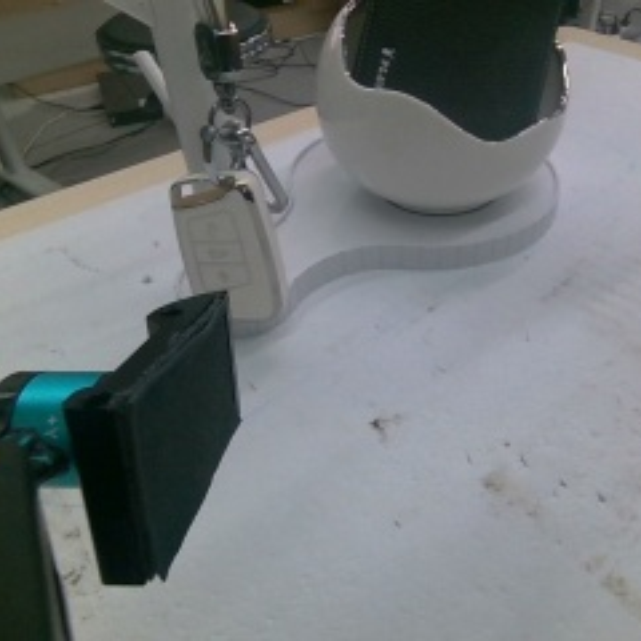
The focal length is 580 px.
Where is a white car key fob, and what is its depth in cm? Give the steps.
Location: (225, 225)
Edge pixels: (213, 181), (246, 318)
Span in the image = sqrt((246 - 213)^2 + (318 - 181)^2) = 141 px
Real span ≈ 6.1 cm
Distance from the camera = focal length * real span / span in the image = 580 * 6.1 / 141 = 25.1 cm
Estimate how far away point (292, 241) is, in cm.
31.2
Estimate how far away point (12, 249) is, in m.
0.331
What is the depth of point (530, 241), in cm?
33.2
